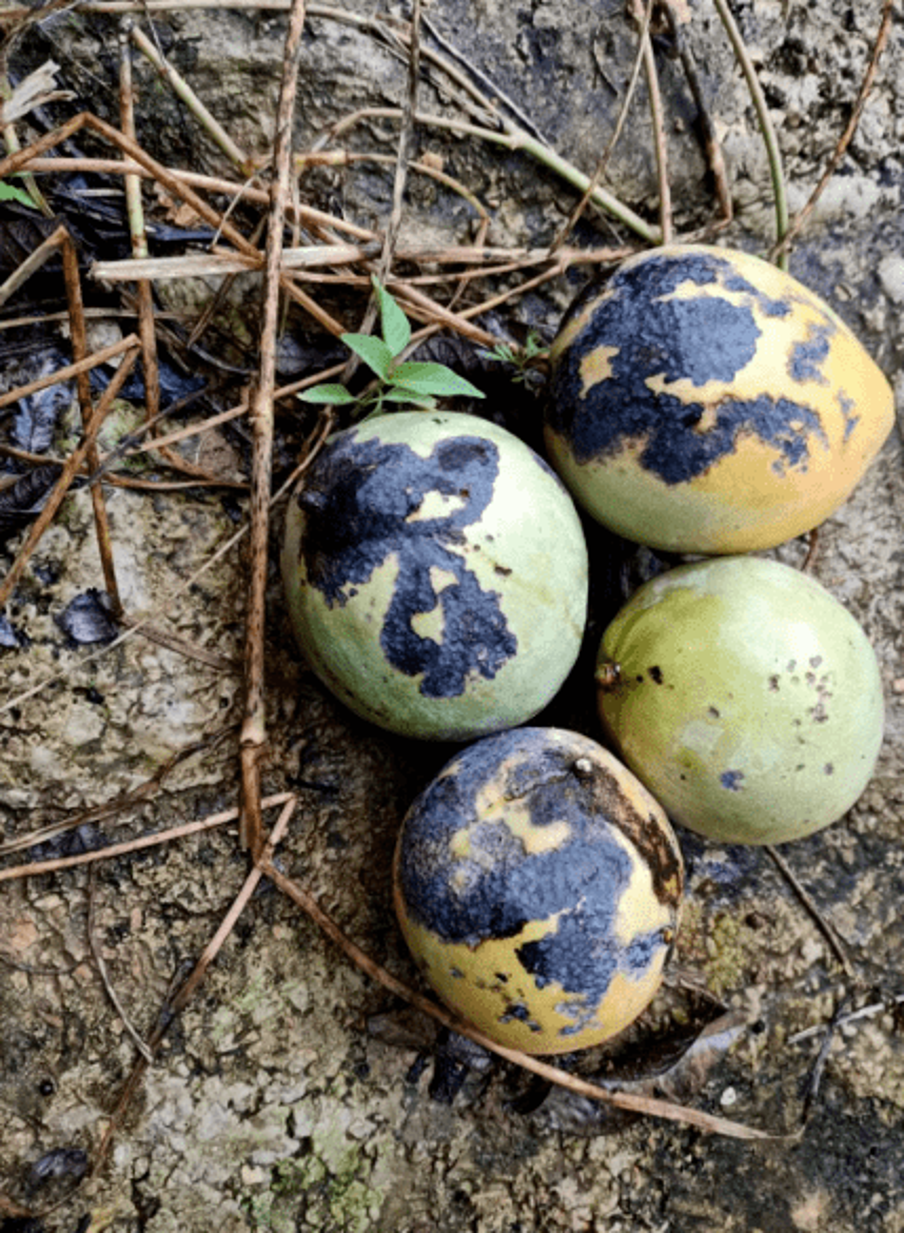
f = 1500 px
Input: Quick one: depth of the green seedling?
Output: 0.368 metres
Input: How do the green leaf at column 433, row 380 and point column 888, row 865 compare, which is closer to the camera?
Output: the green leaf at column 433, row 380
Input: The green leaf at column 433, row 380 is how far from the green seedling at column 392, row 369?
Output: 0.011 metres
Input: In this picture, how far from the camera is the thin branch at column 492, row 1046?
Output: 0.373 metres
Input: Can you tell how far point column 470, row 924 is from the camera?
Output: 0.343 metres
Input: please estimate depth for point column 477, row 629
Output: 0.347 metres
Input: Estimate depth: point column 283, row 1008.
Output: 0.389 metres
